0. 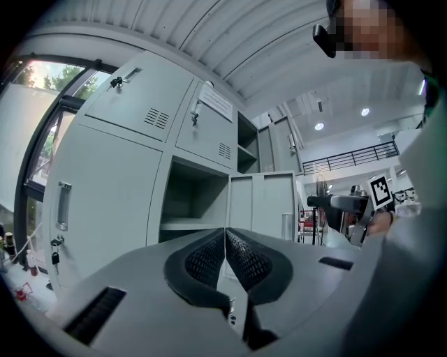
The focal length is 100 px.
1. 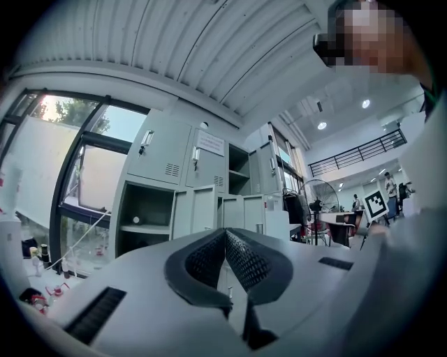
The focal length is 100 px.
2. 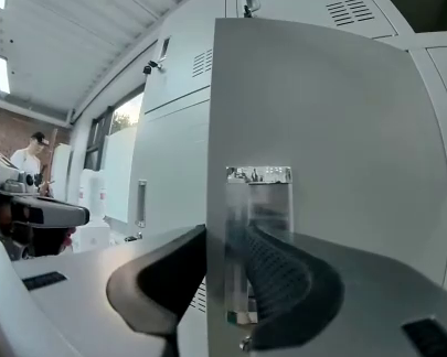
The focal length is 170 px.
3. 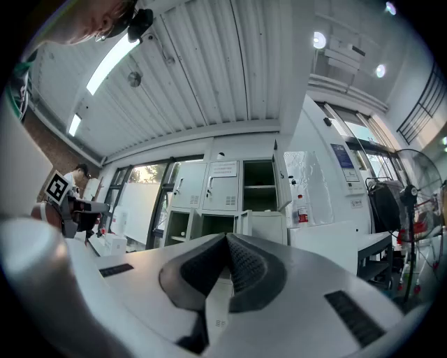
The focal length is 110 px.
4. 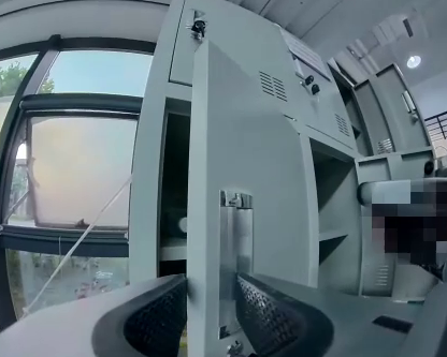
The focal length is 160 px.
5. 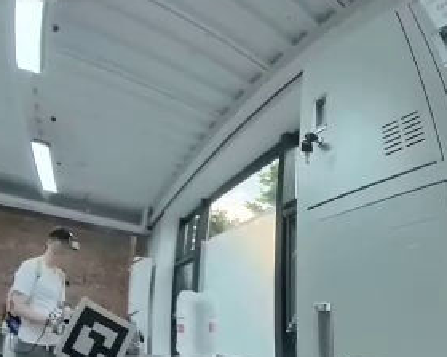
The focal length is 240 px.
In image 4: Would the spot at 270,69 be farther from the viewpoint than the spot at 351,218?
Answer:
Nope.
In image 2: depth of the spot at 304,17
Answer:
18.4 cm.
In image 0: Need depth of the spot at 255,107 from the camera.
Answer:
139.2 cm.
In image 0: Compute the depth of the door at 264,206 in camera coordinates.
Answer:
36.3 cm.
